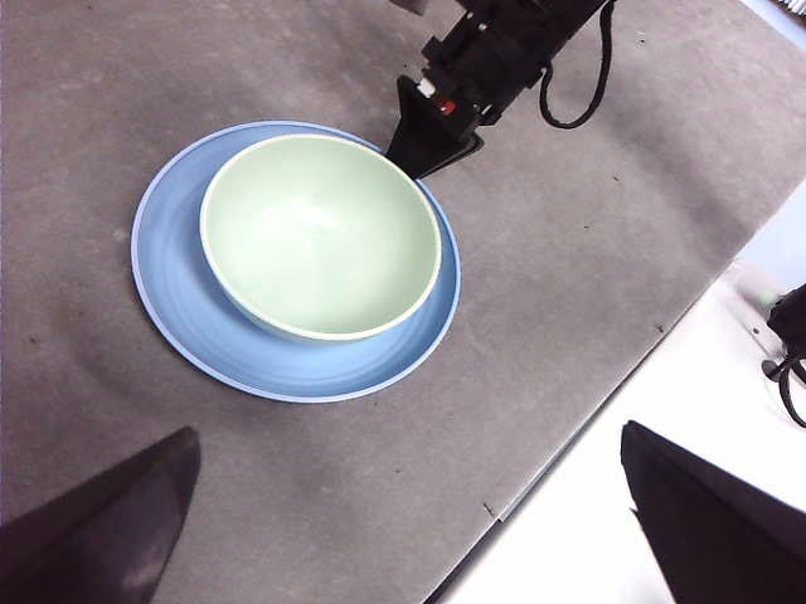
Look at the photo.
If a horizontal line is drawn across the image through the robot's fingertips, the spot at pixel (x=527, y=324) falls above it.
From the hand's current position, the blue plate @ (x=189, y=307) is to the left.
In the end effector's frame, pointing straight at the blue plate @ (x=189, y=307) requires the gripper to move down.
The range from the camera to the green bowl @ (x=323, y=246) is 400 mm.
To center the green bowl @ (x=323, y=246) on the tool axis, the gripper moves 64 mm to the left and 32 mm down.
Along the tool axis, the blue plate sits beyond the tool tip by 228 mm.
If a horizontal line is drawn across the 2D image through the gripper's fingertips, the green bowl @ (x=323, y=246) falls above it.
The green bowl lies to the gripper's left.
